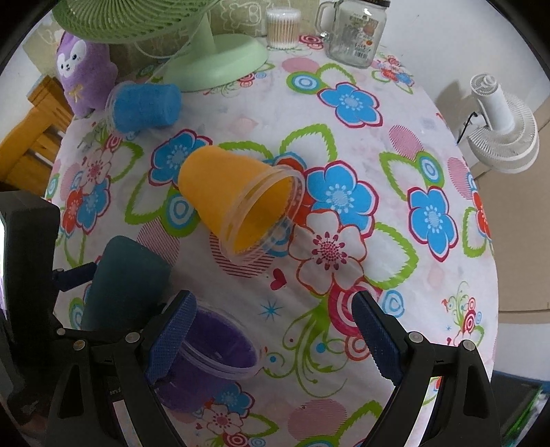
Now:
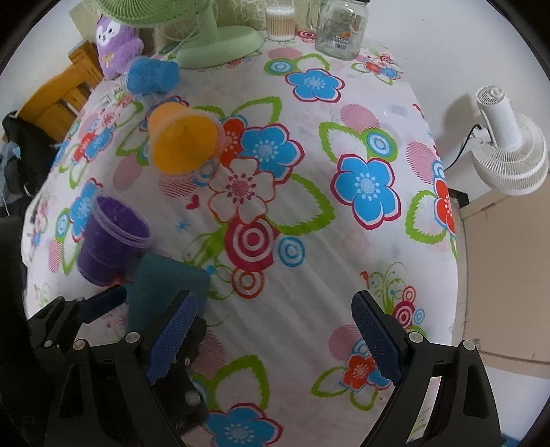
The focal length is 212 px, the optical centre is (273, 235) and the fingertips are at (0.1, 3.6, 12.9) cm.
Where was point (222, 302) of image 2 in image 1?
[338, 372]
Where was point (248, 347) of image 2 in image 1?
[366, 397]
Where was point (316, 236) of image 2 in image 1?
[409, 282]
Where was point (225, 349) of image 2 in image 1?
[346, 407]
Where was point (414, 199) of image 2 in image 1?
[464, 219]
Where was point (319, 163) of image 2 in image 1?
[394, 204]
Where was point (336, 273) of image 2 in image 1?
[427, 309]
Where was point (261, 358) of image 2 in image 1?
[378, 400]
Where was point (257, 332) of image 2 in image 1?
[373, 382]
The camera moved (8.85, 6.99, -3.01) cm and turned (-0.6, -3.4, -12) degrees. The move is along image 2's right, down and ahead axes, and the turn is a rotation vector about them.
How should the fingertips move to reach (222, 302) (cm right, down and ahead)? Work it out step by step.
Same point in image 1: (338, 372)
Lens distortion: too large to triangulate
Estimated depth ≈ 18.3 cm
Right of the camera ≈ -4.6 cm
Down from the camera ≈ 6.2 cm
From the fingertips = (right, down, depth) - fingertips = (-4.6, 6.2, 18.3) - (0.1, 3.6, 12.9) = (-4.7, 2.6, 5.4) cm
Would the fingertips close on that exact spot? no
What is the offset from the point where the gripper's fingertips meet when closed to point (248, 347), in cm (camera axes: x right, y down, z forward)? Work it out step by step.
Same point in image 1: (366, 397)
Lens distortion: too large to triangulate
Estimated depth ≈ 17.3 cm
Right of the camera ≈ -2.3 cm
Down from the camera ≈ 10.2 cm
From the fingertips = (right, down, depth) - fingertips = (-2.3, 10.2, 17.3) - (0.1, 3.6, 12.9) = (-2.4, 6.6, 4.4) cm
Would the fingertips close on that exact spot? no
